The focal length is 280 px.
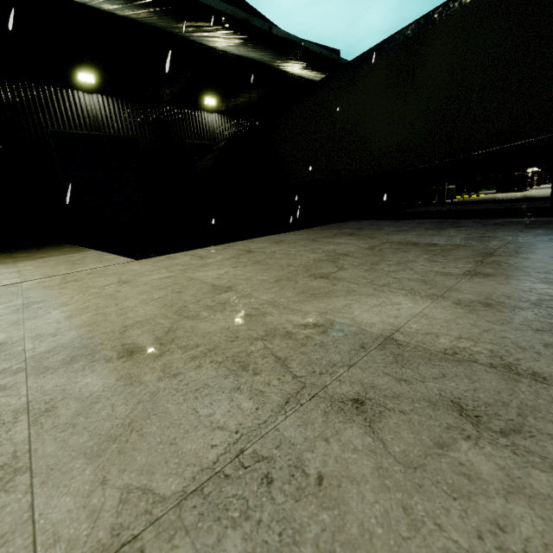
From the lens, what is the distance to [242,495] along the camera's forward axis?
0.63 m

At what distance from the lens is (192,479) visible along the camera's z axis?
2.22ft

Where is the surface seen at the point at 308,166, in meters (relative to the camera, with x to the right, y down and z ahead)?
(0.95, -3.24, 8.12)

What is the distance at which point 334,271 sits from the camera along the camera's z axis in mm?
2459

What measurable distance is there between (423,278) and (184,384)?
1800 mm

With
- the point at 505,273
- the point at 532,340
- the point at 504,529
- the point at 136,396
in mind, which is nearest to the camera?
the point at 504,529

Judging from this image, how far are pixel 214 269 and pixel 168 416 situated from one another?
2192 millimetres

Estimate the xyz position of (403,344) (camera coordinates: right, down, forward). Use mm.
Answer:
(550, 293, 1192)

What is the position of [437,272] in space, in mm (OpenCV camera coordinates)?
(1264, -30, 2168)

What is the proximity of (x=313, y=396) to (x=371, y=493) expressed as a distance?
338 mm

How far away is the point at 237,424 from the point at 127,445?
31cm

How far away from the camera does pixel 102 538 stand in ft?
1.86

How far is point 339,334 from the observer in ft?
4.34

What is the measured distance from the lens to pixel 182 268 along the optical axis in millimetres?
3184

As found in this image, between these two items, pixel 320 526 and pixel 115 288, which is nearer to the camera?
pixel 320 526

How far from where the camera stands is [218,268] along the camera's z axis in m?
3.02

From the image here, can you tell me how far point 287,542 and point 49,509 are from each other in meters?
0.55

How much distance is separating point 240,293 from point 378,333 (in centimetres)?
109

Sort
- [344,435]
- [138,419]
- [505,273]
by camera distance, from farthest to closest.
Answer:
[505,273] → [138,419] → [344,435]

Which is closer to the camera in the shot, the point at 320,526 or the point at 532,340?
the point at 320,526

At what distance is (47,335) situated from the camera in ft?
5.30

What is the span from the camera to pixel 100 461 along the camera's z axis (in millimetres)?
747
